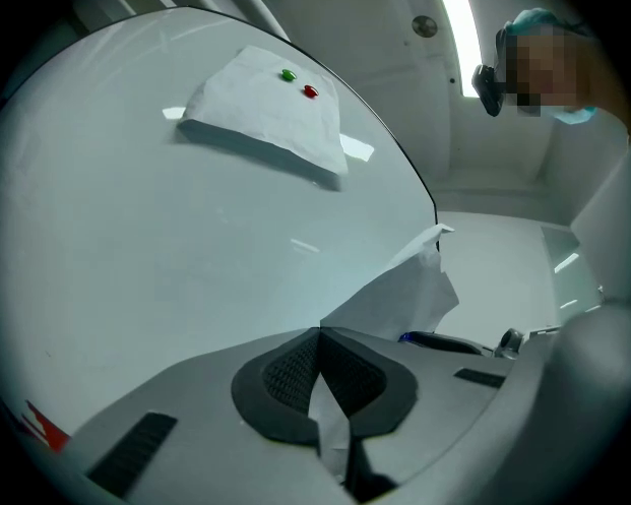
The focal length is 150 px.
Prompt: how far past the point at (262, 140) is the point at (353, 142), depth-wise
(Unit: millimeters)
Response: My estimate is 109 mm.

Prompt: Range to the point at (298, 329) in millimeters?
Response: Close to 135 mm.

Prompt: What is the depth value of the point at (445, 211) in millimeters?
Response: That's 1396 mm.

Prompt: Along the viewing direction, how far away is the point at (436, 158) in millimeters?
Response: Roughly 1478 mm from the viewpoint.

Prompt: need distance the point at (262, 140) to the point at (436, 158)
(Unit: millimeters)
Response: Roughly 2381 mm in a straight line.

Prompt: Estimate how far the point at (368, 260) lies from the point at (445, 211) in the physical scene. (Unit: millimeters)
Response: It comes to 1902 mm.

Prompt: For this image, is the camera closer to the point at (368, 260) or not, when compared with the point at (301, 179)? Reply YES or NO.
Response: NO

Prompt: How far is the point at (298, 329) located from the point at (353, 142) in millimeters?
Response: Estimated: 302 mm.

